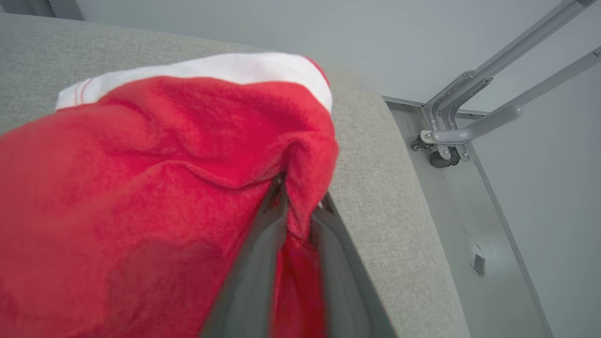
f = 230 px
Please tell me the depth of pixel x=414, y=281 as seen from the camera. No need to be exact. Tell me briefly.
Somewhere near 0.17 meters.
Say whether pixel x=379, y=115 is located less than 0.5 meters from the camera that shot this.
yes
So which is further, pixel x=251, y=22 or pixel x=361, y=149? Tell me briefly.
It's pixel x=251, y=22.
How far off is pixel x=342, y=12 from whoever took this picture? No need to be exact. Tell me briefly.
Roughly 0.48 meters.
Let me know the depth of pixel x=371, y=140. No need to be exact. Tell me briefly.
Its depth is about 0.22 meters.
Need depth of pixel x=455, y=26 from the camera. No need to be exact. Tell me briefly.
Depth: 0.54 meters.
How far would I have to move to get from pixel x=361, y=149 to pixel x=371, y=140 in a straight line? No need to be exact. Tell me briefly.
Looks like 0.02 meters.
